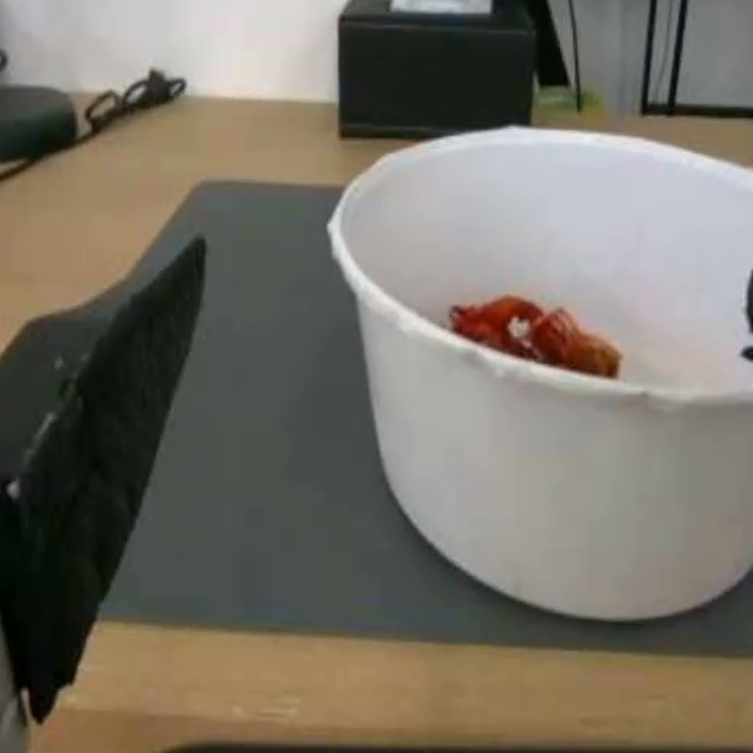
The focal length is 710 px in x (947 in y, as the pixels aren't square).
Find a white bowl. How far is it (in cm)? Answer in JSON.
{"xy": [603, 499], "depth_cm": 24.3}
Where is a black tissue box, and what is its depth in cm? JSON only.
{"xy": [421, 75], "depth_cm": 71.9}
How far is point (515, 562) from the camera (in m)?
0.270
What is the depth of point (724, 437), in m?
0.231
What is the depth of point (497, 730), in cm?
24.6
